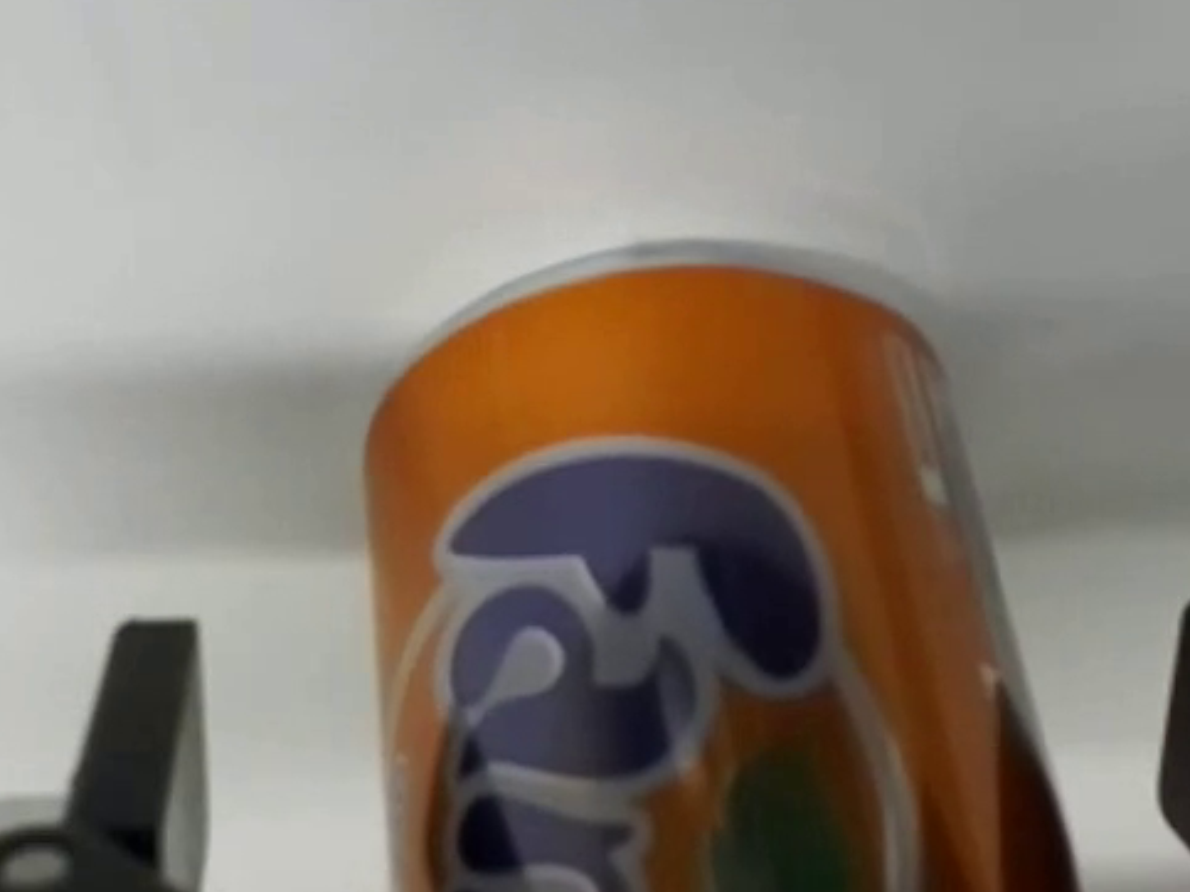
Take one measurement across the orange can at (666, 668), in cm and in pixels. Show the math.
Real size ≈ 5.2 cm
Edges: (381, 690), (1012, 642)
Apparent size = √((1012 - 381)² + (690 - 642)²) = 633 px
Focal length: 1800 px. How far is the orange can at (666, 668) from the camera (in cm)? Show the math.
Depth = focal length · real size / apparent size = 1800 · 5.2 / 633 = 14.8 cm
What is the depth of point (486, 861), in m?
0.14
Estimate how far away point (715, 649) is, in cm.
13.6
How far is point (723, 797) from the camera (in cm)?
13.1
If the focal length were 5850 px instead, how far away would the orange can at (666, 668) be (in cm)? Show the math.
Depth = focal length · real size / apparent size = 5850 · 5.2 / 633 = 48.1 cm
